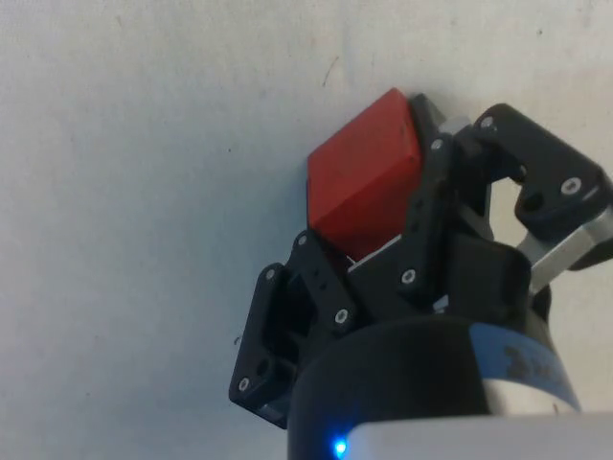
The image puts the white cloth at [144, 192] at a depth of 27.9 cm.
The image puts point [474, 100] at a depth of 24.7 cm.
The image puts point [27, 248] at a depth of 30.3 cm.
